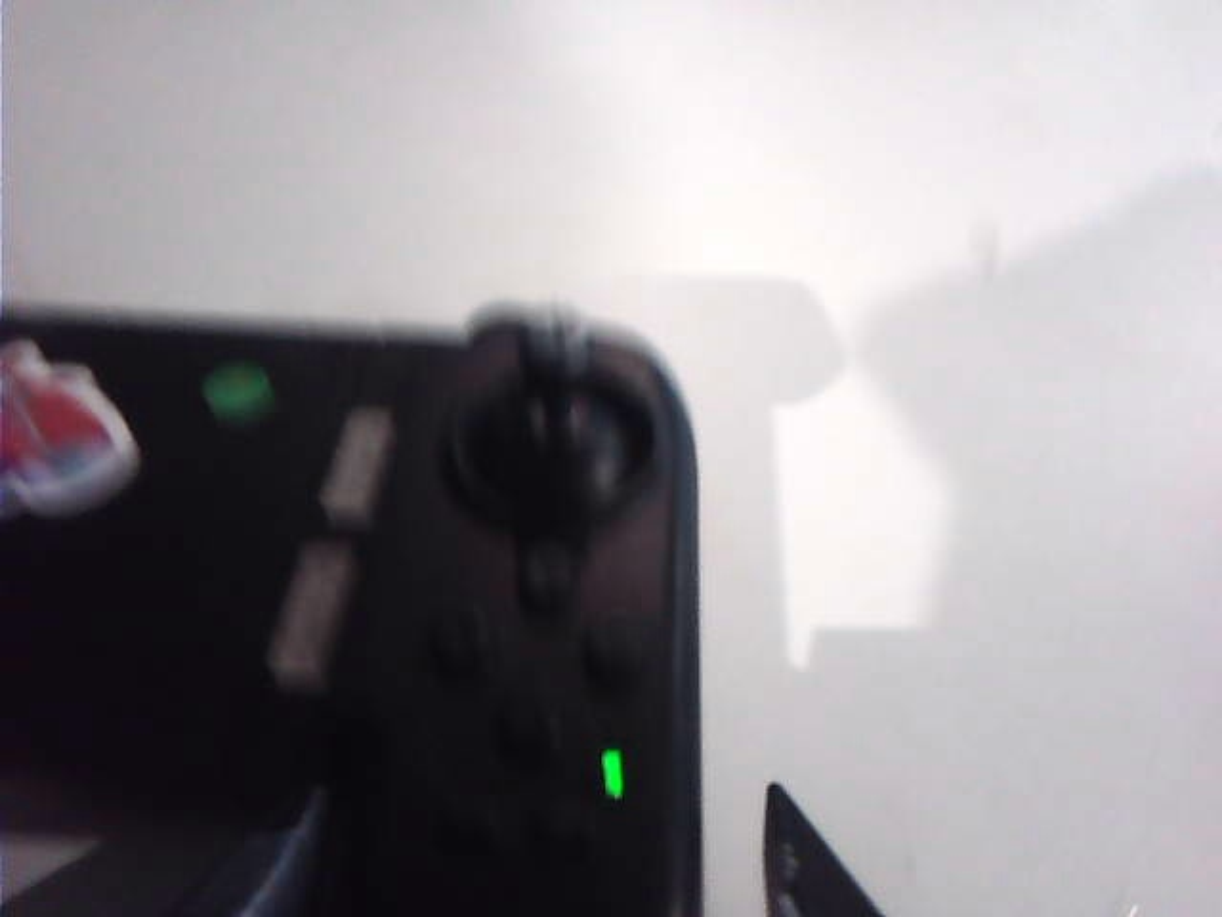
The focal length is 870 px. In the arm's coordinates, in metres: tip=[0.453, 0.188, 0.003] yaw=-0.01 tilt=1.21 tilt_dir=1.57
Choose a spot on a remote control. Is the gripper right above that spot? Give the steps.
Remote control: at (371, 574)
Going straight down, the gripper lands at: (540, 794)
Gap right in the picture ≈ -0.023 m
Gap up in the picture ≈ 0.027 m
Picture right, in the arm's axes = (cos(yaw), sin(yaw)) = (cos(-0.01), sin(-0.01)) = (1.000, -0.010)
Picture up, in the arm's axes = (-sin(yaw), cos(yaw)) = (0.010, 1.000)
Move = gap right × picture right + gap up × picture up = -0.023 × (1.000, -0.010) + 0.027 × (0.010, 1.000) = (-0.023, 0.027) m
Goal = tip + move = (0.453, 0.188) + (-0.023, 0.027) = (0.430, 0.215) m
Distance to move = √((-0.023)² + 0.027²) = 0.035 m
Lined up (within 0.02 m)? 0.035 ≥ 0.02, so no
